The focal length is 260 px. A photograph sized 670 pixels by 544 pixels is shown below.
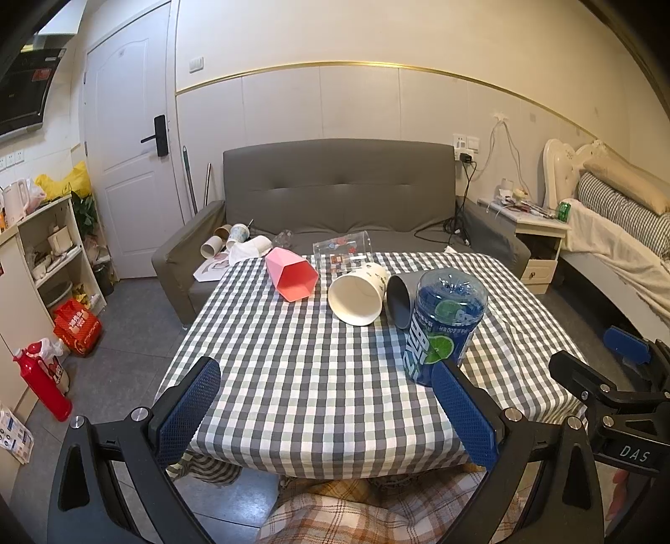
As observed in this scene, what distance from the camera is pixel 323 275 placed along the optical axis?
454 mm

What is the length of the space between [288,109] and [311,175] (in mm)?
383

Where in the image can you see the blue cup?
(443,330)

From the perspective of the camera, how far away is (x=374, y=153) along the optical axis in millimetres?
1080

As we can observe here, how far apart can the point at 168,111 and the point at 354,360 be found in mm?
1585

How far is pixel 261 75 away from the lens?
3.080 feet

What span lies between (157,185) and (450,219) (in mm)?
1676

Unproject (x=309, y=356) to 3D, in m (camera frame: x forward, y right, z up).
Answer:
(0.293, -0.020, -0.081)

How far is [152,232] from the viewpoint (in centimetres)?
139.1

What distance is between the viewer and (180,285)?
0.855 m

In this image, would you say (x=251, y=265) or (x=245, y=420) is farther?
(x=251, y=265)

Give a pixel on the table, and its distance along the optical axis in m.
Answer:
[292, 376], 0.268 m

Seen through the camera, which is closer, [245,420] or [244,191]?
[245,420]

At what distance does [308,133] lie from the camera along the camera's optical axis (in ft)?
3.652

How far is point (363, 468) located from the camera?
0.644ft

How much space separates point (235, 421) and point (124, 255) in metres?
1.927

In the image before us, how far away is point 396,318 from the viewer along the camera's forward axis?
0.336m

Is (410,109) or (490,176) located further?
(490,176)

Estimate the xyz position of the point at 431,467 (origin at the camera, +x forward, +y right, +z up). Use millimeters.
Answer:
(204, 110, -189)
